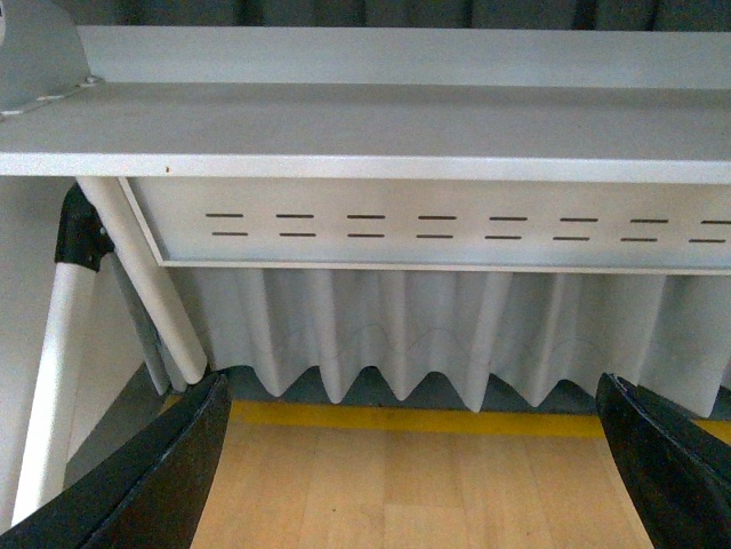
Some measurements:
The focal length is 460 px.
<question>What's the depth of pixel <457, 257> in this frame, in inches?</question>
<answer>22.9 in</answer>
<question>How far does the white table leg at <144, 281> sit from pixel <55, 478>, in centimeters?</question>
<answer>22.9 cm</answer>
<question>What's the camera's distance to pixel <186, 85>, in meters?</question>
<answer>0.511 m</answer>
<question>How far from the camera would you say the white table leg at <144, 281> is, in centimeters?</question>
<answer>56.2 cm</answer>
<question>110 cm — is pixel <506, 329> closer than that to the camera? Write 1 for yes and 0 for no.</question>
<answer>1</answer>
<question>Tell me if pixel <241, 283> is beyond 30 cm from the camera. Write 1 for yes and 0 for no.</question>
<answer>1</answer>
